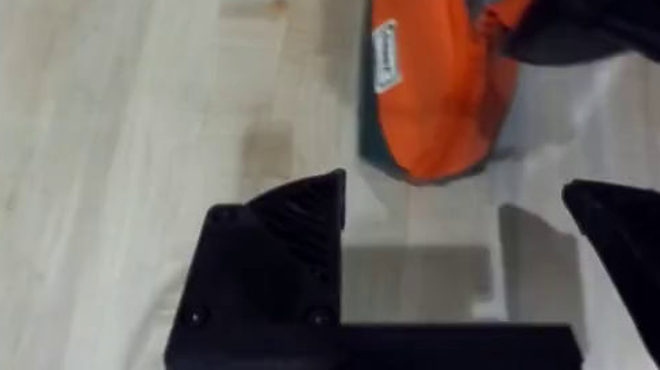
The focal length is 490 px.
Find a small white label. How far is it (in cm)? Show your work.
Location: (387, 74)
Edges: (385, 23), (388, 89)
Span in pixels = sqrt((388 - 385)^2 + (89 - 23)^2) = 66 px
Real span ≈ 3.7 cm
Depth = focal length * real span / span in pixels = 490 * 3.7 / 66 = 27.5 cm
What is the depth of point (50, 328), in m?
0.28
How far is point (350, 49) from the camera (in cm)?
32.4
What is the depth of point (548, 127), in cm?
31.0
